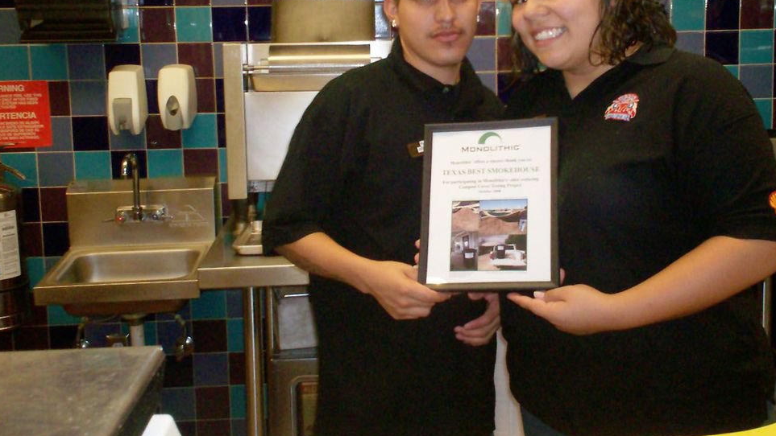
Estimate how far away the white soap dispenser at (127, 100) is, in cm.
252.3
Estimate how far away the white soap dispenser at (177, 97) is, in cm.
254.1
